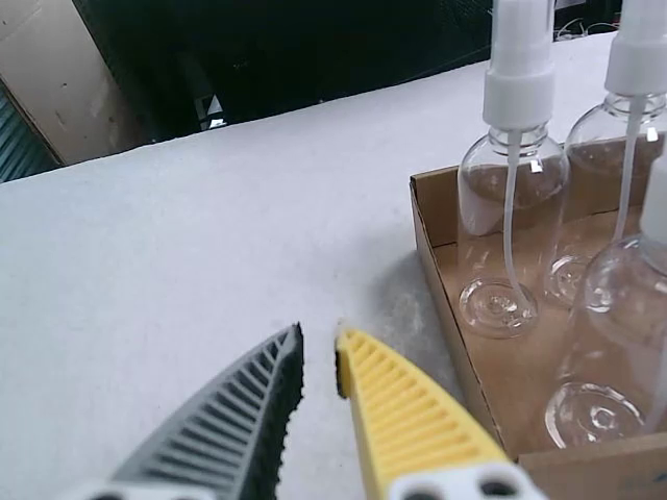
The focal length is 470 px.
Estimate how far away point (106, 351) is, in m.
0.341
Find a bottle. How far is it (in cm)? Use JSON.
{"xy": [515, 172], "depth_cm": 21.1}
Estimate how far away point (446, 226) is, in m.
0.338
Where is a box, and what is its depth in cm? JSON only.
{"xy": [505, 375], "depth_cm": 27.3}
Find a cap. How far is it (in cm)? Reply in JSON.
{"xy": [519, 83], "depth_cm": 20.4}
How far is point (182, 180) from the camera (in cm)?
49.2
